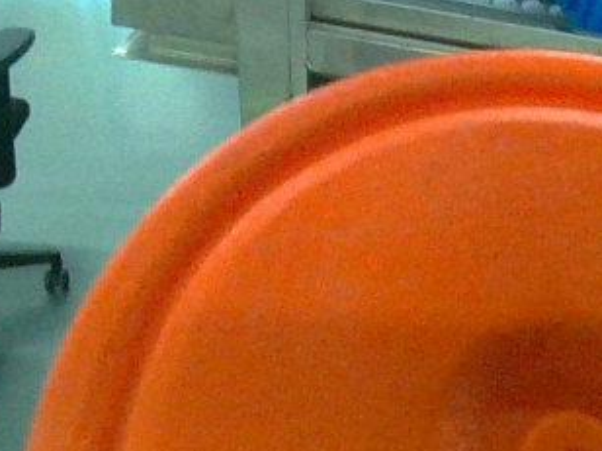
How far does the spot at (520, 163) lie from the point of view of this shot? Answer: 80 mm.
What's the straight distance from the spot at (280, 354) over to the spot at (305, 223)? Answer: 14 mm.
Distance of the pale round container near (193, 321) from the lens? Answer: I can't answer that: there isn't a pale round container in the photo.
